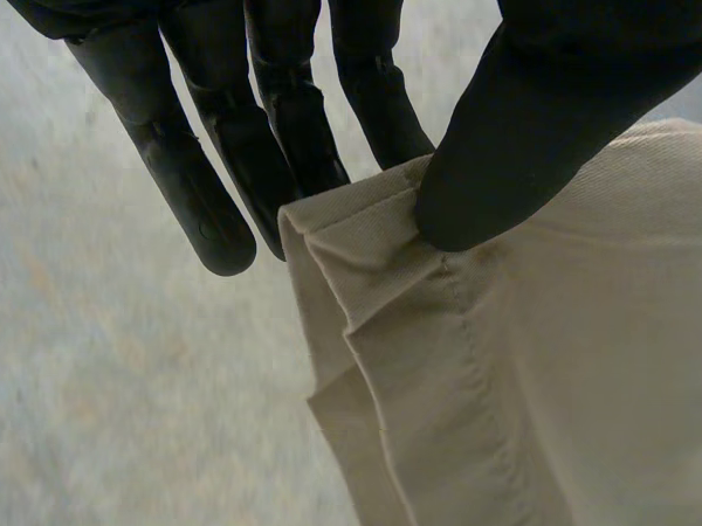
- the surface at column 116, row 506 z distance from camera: 600 mm
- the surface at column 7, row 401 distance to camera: 588 mm
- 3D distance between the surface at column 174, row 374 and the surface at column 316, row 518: 294 mm
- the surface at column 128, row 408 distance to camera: 625 mm
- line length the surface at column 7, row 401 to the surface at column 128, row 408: 146 mm
